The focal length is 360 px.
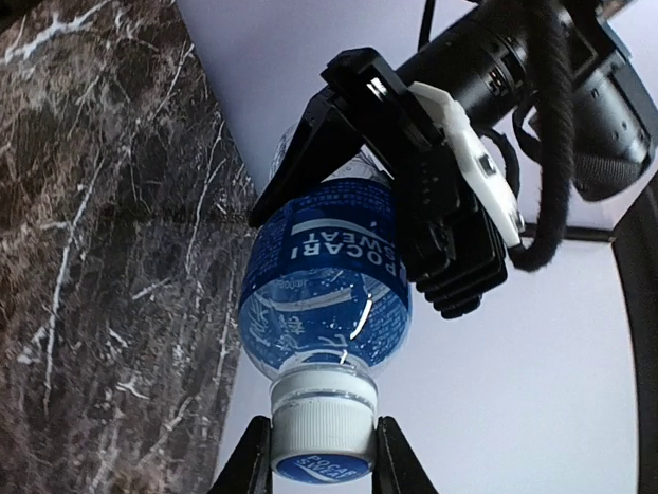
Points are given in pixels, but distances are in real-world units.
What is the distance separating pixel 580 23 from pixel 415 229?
6.64 inches

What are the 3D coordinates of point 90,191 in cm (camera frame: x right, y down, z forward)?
(-25.2, -5.9, 32.3)

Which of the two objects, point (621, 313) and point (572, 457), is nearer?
point (572, 457)

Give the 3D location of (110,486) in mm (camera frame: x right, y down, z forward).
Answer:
(-271, 298, 326)

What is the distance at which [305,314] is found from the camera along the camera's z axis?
0.110 metres

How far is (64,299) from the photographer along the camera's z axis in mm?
292

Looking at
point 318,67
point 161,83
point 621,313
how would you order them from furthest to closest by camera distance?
1. point 621,313
2. point 318,67
3. point 161,83

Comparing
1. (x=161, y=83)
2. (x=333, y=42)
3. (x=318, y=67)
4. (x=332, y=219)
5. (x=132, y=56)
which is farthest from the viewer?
(x=318, y=67)

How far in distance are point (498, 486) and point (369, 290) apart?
2.389ft

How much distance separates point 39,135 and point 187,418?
477mm

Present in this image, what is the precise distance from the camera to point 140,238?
414mm

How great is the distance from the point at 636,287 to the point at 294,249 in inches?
145.53

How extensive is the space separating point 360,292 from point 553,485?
78.1 centimetres

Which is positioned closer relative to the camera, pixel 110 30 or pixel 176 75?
pixel 110 30

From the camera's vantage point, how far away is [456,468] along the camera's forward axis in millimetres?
601

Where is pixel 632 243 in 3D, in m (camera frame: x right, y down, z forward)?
(2.919, -0.036, 2.645)

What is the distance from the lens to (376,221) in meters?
0.127

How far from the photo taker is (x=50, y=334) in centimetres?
27.1

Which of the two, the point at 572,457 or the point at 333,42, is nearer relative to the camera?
the point at 333,42

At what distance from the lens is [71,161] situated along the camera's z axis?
291 mm

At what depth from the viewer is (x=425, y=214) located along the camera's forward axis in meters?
0.090

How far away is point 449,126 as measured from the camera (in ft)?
0.342

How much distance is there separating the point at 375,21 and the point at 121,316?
20.98 inches
